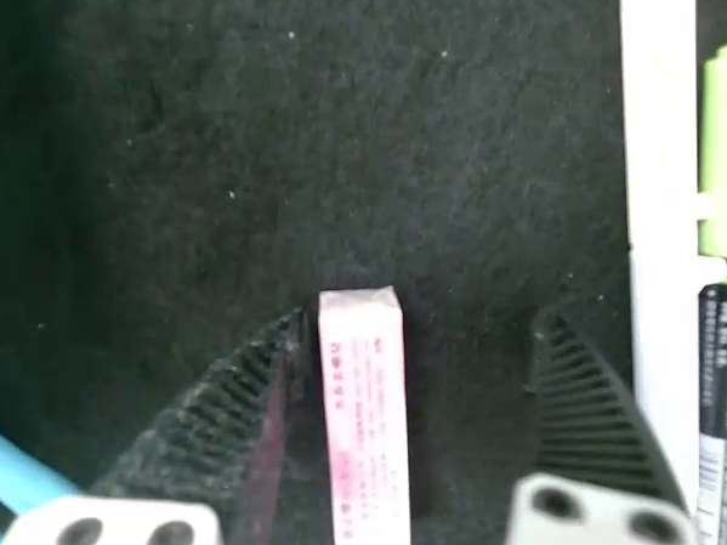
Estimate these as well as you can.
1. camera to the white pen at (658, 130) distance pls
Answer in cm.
Roughly 10.9 centimeters.
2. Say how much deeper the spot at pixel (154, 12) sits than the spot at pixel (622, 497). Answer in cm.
Roughly 3.0 centimeters.
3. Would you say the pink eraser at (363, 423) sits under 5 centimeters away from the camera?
No.
